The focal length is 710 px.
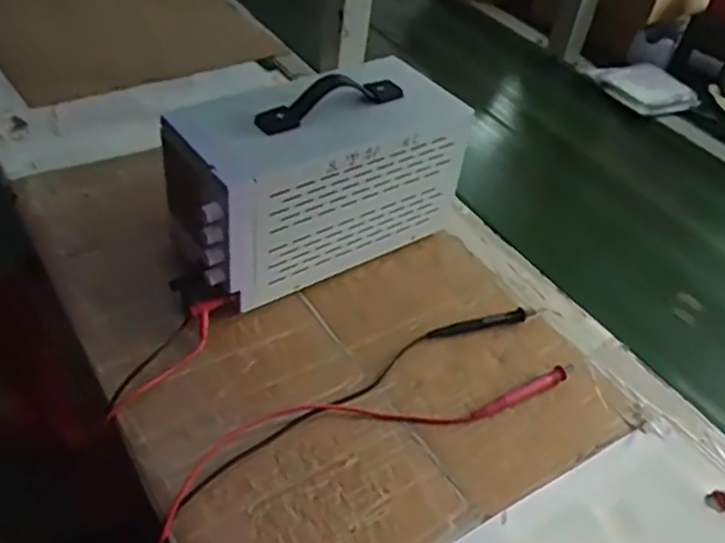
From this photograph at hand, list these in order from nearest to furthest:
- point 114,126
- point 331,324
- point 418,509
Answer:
point 418,509 → point 331,324 → point 114,126

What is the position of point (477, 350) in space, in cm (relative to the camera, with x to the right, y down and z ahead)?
(10.6, 7.3, 65.5)

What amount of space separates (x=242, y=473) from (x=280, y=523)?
4.8 centimetres

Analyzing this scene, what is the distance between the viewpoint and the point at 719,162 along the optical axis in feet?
3.35

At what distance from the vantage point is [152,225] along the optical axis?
0.73 meters

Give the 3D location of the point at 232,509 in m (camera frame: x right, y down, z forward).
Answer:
(-0.094, 0.172, 0.510)

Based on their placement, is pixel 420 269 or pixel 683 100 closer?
pixel 420 269

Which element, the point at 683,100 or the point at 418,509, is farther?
the point at 683,100

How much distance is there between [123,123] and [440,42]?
2.652 ft

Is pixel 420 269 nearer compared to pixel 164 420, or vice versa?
pixel 164 420

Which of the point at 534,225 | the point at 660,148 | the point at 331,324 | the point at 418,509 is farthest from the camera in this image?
the point at 534,225

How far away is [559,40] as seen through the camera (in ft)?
3.83

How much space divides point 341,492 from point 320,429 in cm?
5.8

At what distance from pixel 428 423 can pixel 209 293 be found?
8.73 inches

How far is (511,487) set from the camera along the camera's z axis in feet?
1.81

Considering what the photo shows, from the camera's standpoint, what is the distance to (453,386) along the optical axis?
2.039 feet

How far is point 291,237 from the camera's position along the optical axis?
62.5cm

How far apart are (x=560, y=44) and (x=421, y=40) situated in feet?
1.21

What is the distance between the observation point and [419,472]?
0.55 m

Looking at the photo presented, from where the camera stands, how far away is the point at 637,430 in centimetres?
60.8

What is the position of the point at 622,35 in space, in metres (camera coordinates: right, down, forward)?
(0.420, -0.381, 1.152)

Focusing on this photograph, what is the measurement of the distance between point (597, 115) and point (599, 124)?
0.02 metres

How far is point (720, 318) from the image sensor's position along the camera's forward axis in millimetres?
778
